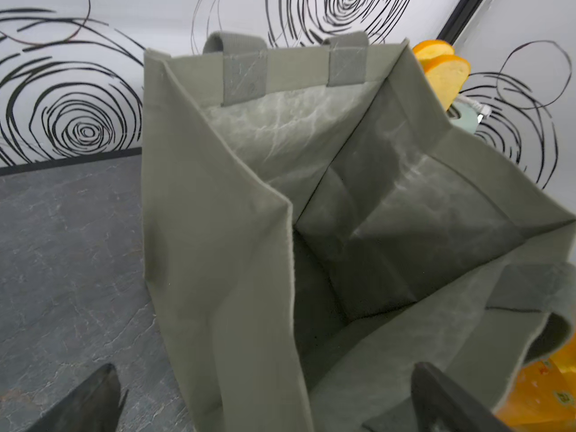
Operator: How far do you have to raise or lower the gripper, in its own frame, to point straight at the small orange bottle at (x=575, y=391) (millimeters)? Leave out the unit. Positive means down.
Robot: 154
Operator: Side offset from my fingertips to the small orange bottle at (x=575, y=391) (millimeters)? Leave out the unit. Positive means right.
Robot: 258
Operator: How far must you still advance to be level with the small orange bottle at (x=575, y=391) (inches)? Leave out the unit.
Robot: 3.7
